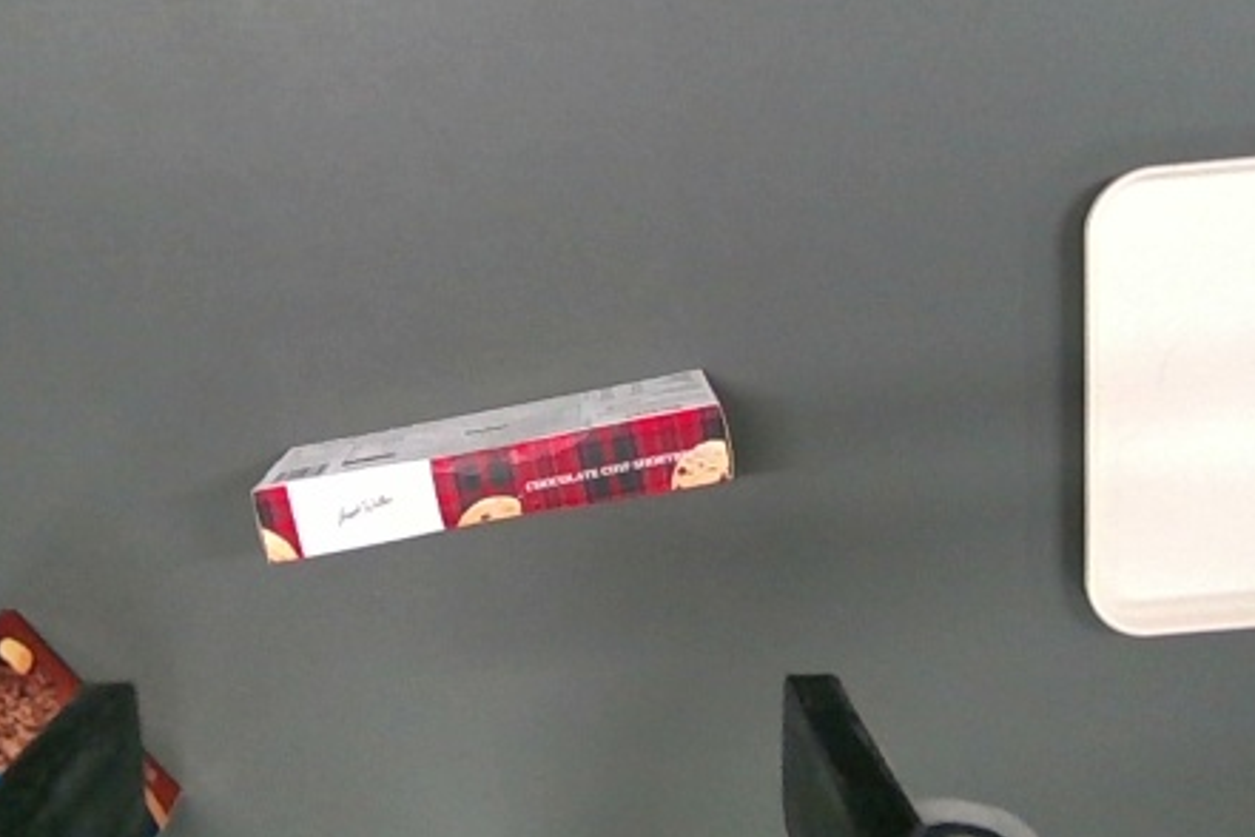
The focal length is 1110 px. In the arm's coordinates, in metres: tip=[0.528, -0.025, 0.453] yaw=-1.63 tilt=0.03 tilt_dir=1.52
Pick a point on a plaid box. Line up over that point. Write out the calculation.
Plaid box: pixel (636, 439)
Going straight down, the gripper lands at: (535, 286)
Gap right in the image ≈ 0.050 m
Gap up in the image ≈ -0.065 m
Image right, in the arm's axes = (cos(yaw), sin(yaw)) = (cos(-1.63), sin(-1.63)) = (-0.059, -0.998)
Image up, in the arm's axes = (-sin(yaw), cos(yaw)) = (0.998, -0.059)
Move = gap right × image right + gap up × image up = 0.050 × (-0.059, -0.998) + (-0.065) × (0.998, -0.059) = (-0.068, -0.046) m
Goal = tip + move = (0.528, -0.025) + (-0.068, -0.046) = (0.460, -0.071) m
Distance to move = √((-0.068)² + (-0.046)²) = 0.082 m
Lined up to begin with (within 0.02 m)? 0.082 ≥ 0.02, so no
